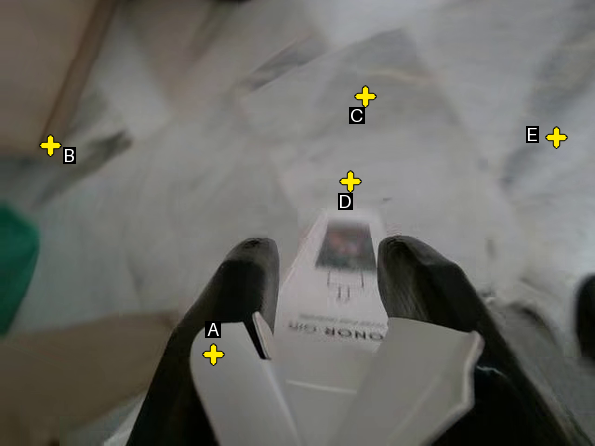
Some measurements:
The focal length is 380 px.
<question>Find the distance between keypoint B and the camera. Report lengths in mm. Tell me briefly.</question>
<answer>826 millimetres, roughly.</answer>
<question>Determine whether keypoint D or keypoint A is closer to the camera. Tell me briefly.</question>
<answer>Going with keypoint A.</answer>
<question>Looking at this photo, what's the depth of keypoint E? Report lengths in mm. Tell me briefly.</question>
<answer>Close to 567 millimetres.</answer>
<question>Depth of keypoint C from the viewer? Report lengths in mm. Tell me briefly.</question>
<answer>The camera is 633 millimetres from keypoint C.</answer>
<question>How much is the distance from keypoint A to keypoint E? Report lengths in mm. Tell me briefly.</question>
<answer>Roughly 656 millimetres.</answer>
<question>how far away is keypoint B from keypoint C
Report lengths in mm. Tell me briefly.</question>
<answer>About 687 millimetres apart.</answer>
